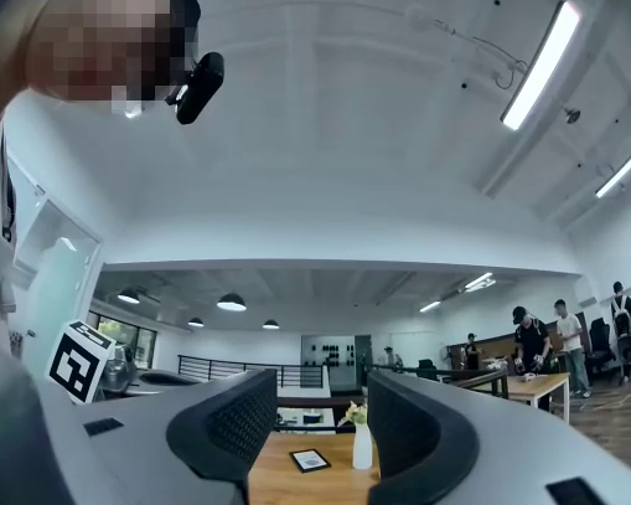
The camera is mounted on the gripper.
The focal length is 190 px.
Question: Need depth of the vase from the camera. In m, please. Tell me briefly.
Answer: It's 0.59 meters away.

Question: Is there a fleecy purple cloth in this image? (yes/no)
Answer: no

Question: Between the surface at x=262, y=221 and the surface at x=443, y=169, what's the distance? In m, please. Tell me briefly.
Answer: The distance is about 2.62 meters.

